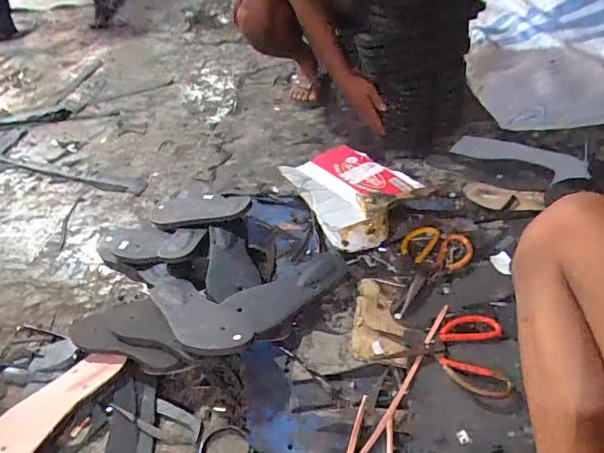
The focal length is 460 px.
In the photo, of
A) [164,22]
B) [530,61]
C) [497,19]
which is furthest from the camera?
[164,22]

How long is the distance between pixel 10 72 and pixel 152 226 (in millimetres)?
1117

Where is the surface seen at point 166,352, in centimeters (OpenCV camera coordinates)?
(-20.4, 19.0, 69.5)

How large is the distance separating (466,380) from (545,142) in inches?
25.54

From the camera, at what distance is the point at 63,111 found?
1.395m

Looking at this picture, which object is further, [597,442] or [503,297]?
[503,297]

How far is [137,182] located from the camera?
1113 mm

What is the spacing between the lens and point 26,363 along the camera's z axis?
780 millimetres

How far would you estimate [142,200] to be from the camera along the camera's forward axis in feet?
3.482

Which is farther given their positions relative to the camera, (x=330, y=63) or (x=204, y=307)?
(x=330, y=63)

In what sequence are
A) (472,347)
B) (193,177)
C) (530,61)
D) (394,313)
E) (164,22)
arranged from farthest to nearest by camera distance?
(164,22), (530,61), (193,177), (394,313), (472,347)

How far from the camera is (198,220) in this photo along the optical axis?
91.9cm

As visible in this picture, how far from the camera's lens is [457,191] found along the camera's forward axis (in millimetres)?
939

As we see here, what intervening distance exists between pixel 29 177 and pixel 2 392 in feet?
2.109

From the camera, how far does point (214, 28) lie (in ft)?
6.037

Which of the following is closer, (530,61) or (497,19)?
(530,61)

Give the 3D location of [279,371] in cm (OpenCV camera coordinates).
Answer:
(-3.3, 21.6, 68.6)

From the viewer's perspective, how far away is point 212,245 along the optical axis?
860 millimetres

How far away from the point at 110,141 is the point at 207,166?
33.9 cm

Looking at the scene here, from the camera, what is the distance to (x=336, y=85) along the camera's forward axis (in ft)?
4.375

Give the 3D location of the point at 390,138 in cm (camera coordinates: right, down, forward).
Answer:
(24.5, -24.5, 128.3)

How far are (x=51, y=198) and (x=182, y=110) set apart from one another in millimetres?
450

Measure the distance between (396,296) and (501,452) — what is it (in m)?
0.281
